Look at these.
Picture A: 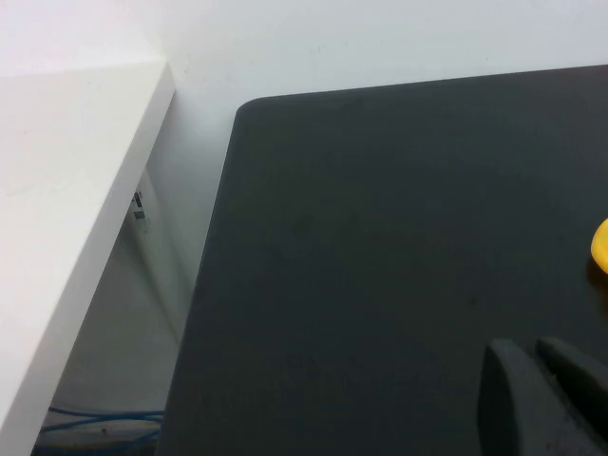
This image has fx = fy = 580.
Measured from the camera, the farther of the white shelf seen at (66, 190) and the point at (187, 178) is the point at (187, 178).
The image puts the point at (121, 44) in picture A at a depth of 528 millimetres.
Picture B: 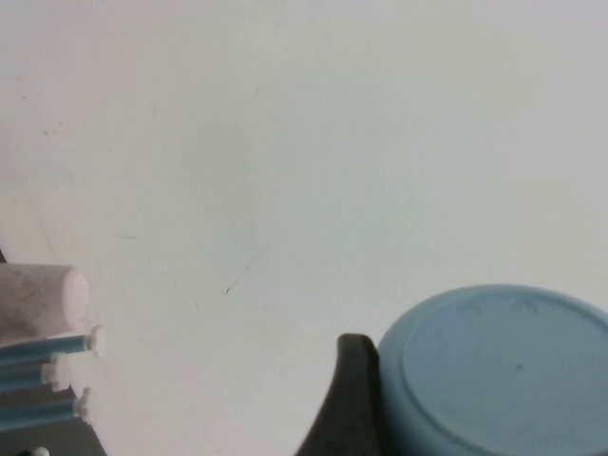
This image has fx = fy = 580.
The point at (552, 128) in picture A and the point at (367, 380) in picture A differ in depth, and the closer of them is the point at (367, 380) in picture A.
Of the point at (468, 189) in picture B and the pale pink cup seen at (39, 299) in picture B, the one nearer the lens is the pale pink cup seen at (39, 299) in picture B.
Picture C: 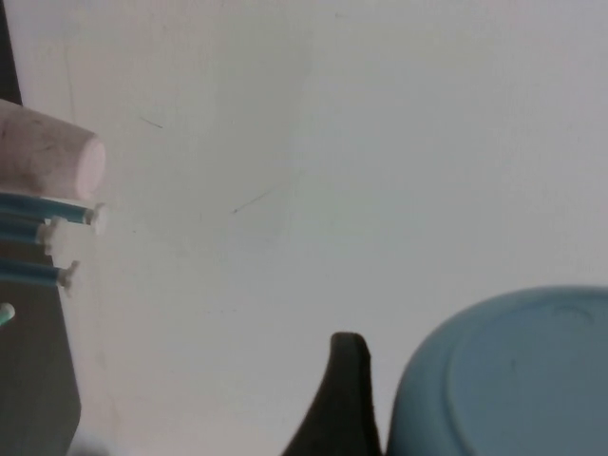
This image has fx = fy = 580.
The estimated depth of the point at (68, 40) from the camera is 565 millimetres.
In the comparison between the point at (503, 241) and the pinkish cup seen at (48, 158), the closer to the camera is the pinkish cup seen at (48, 158).
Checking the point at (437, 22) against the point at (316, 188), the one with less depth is the point at (437, 22).
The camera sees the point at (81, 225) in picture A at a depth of 379 millimetres.
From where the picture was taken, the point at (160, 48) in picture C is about 552 millimetres away.
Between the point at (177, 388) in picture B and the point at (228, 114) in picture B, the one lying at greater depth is the point at (177, 388) in picture B.
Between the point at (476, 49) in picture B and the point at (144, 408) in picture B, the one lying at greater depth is the point at (144, 408) in picture B.
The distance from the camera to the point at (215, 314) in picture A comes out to 380 millimetres.
